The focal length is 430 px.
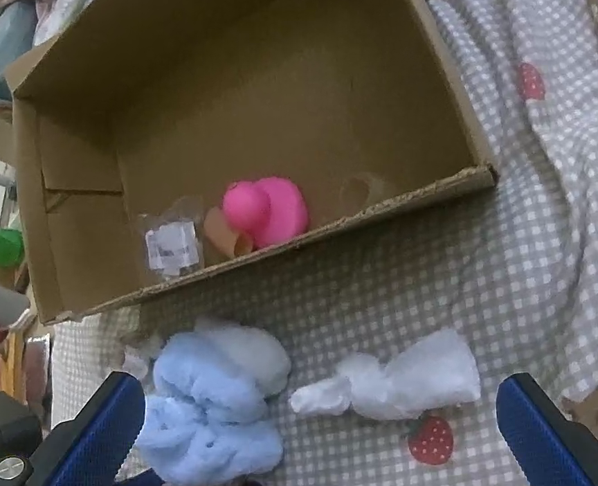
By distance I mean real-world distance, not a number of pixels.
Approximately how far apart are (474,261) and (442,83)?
0.103m

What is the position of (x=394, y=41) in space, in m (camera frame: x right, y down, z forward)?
(0.056, -0.121, 0.231)

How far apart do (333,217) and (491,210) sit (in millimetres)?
94

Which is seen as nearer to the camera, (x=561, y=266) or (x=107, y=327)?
(x=561, y=266)

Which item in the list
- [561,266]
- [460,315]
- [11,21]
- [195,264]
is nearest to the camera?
[561,266]

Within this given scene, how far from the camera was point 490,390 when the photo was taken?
166mm

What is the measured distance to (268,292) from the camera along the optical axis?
0.246 m

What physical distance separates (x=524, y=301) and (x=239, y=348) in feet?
0.458

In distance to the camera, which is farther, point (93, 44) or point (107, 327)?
point (107, 327)

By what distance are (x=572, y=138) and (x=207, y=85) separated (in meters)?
0.249

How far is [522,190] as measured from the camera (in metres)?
0.181

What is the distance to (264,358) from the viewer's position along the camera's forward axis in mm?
214

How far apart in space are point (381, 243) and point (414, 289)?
0.032m

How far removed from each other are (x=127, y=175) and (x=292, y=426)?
0.827 ft

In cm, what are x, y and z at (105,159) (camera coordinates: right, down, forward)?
(-17.0, -7.4, 34.2)

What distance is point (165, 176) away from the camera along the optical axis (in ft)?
1.059

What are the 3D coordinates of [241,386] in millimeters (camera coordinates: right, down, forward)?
(-29, 70, 199)

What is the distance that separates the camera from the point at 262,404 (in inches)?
8.03

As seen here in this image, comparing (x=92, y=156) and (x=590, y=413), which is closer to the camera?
(x=590, y=413)

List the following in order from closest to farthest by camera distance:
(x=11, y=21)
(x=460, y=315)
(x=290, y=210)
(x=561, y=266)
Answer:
(x=561, y=266), (x=460, y=315), (x=290, y=210), (x=11, y=21)

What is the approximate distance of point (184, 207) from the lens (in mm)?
306

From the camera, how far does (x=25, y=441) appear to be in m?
0.123

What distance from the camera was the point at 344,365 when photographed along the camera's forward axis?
7.49 inches
